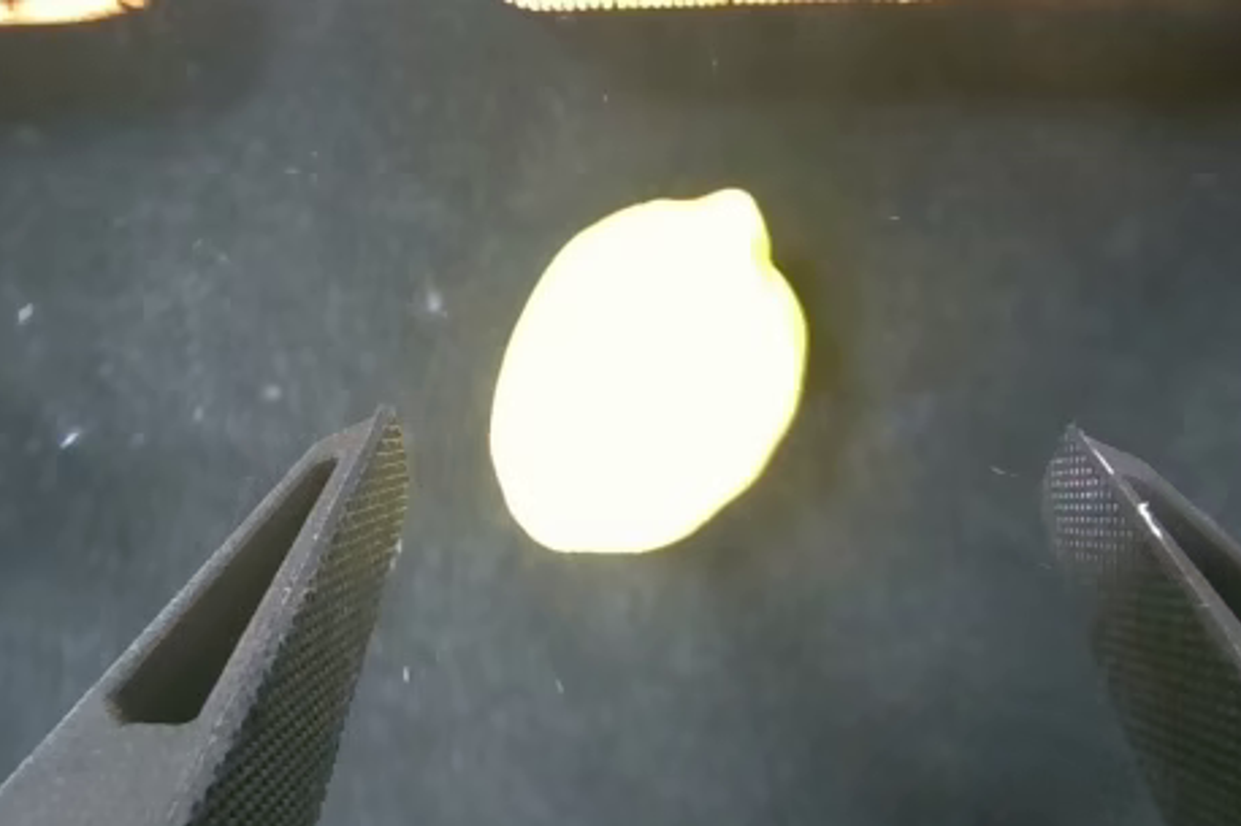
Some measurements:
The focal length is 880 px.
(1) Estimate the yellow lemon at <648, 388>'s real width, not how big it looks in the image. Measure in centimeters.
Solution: 7.5 centimeters
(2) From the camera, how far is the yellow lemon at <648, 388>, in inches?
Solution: 7.3 inches
